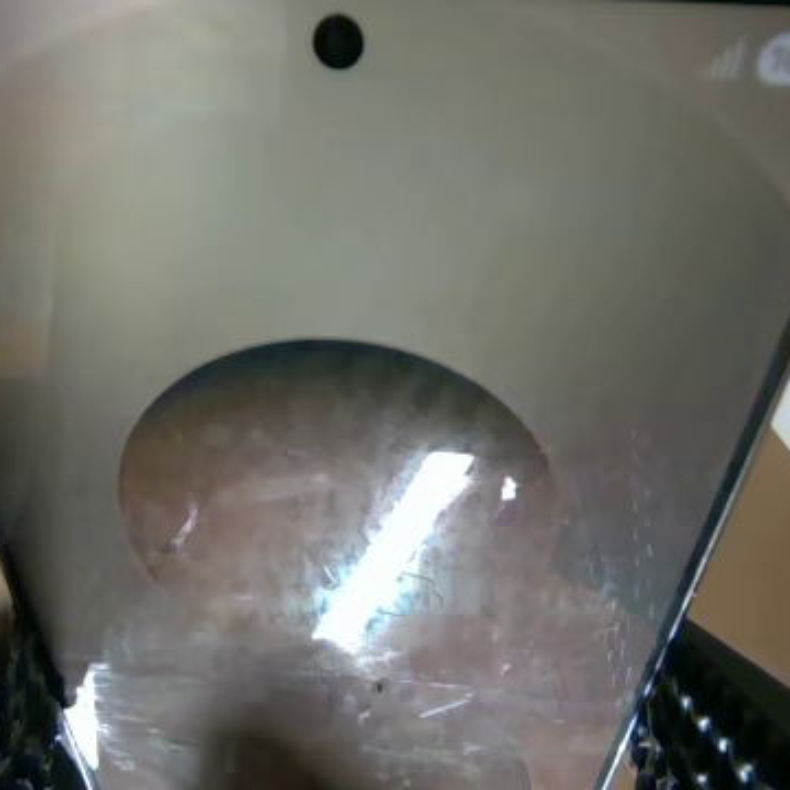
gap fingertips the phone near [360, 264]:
53 millimetres
